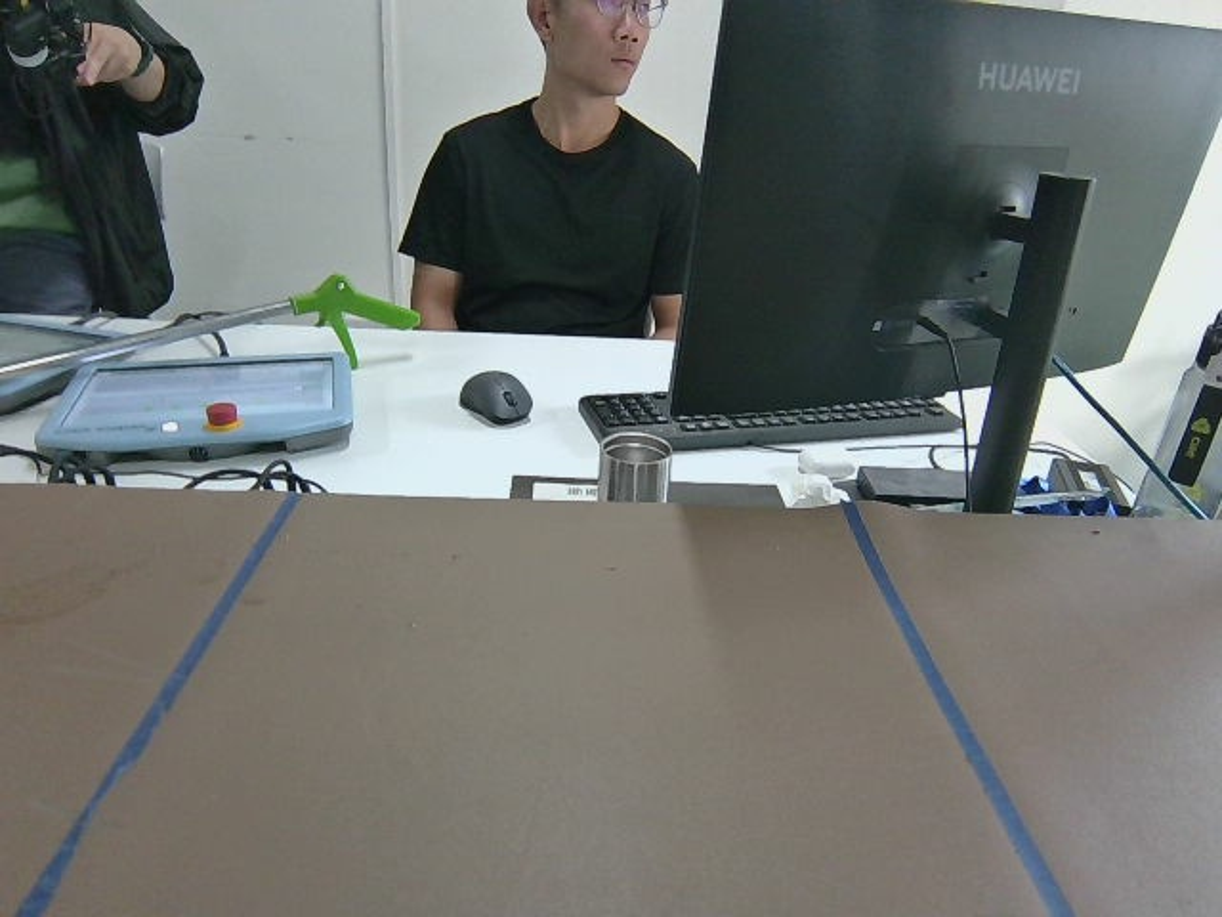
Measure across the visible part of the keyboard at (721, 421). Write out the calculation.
True size ≈ 44.3 cm
Endpoints: (584, 419), (958, 427)
Size in the image = sqrt((958 - 584)^2 + (427 - 419)^2) = 374 px
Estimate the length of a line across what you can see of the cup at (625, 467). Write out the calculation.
True size ≈ 5.3 cm
Endpoints: (600, 467), (669, 467)
Size in the image = 669 - 600 = 69 px
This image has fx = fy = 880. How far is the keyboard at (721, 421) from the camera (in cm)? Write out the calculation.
Depth = focal length * true size / size in the image = 880 * 44.3 / 374 = 104.2 cm
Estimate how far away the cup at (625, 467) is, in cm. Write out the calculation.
Depth = focal length * true size / size in the image = 880 * 5.3 / 69 = 67.6 cm
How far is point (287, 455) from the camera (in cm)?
90.0
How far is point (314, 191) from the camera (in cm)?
238.2
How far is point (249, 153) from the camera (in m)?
2.335
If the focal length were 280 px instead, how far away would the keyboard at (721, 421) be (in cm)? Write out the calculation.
Depth = focal length * true size / size in the image = 280 * 44.3 / 374 = 33.2 cm
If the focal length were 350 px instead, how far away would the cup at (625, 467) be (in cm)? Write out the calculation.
Depth = focal length * true size / size in the image = 350 * 5.3 / 69 = 26.9 cm
